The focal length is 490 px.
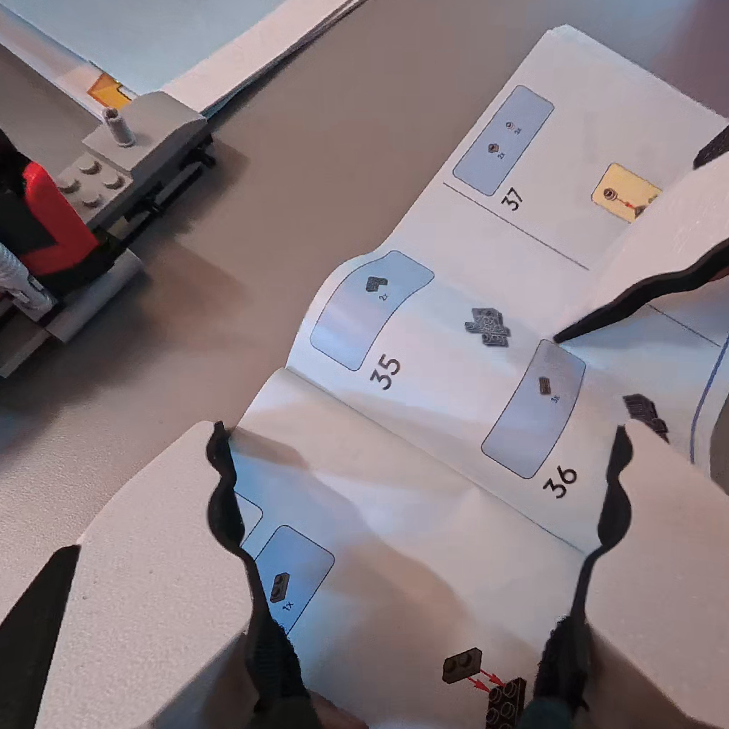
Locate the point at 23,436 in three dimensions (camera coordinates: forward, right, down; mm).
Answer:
(143, -91, 22)

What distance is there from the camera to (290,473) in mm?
140

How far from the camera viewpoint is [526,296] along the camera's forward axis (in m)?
0.168

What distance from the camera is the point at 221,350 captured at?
15.7 cm

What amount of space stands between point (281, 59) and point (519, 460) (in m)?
0.170

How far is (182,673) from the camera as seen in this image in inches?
2.40

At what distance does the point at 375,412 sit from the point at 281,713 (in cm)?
10.0

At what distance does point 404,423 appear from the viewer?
0.147 metres

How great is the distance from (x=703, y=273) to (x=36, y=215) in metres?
0.161

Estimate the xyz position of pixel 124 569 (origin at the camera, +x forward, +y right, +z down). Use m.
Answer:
(0.080, -0.038, 0.034)

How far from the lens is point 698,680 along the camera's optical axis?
0.051 metres

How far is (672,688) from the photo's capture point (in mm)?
51

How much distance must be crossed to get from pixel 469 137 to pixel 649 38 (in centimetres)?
10.6

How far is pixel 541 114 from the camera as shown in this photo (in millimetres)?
205

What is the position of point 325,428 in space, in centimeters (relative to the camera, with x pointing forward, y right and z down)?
(14.6, -1.1, 2.0)

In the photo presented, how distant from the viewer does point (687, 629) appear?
0.058 meters

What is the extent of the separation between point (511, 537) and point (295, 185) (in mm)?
137
